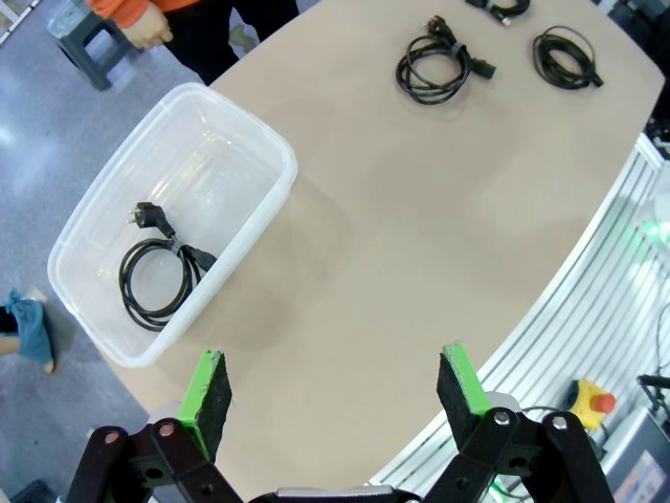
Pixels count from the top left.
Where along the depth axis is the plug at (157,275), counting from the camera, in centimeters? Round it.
51 centimeters

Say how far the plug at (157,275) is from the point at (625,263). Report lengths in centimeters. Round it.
90 centimeters

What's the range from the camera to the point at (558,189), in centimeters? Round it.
52 centimeters

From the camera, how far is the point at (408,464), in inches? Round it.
24 inches

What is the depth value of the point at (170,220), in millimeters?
519 millimeters

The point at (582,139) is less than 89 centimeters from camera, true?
Yes

